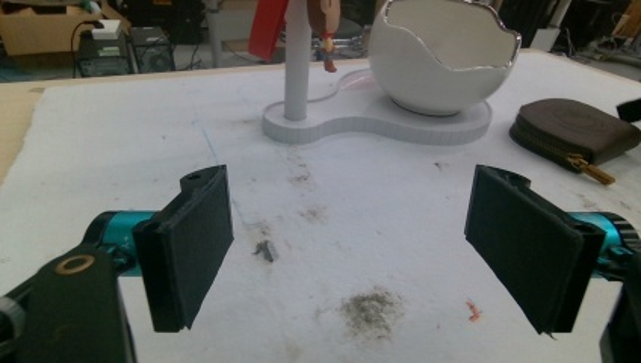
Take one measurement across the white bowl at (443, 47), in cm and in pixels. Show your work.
Actual span ≈ 12.8 cm
Edge pixels: (369, 58), (514, 58)
Span in the image = 514 - 369 = 145 px
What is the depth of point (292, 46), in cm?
25.3
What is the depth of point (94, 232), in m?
0.075
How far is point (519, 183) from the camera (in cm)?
8.8
